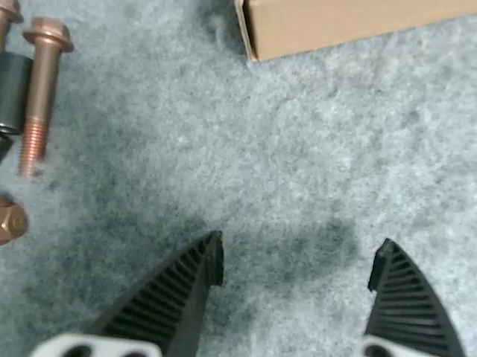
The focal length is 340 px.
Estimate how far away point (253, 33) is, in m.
0.127
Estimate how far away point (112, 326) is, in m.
0.080
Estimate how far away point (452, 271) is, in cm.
12.7
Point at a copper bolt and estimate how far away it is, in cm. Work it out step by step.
Pixel: (48, 33)
Opposite edges: (45, 150), (49, 18)
Span in the image = √((49 - 45)² + (150 - 18)²) = 132 px
Actual span ≈ 5.6 cm
Depth = focal length · actual span / span in the image = 340 · 5.6 / 132 = 14.4 cm
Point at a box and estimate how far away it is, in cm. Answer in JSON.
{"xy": [277, 27], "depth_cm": 12.0}
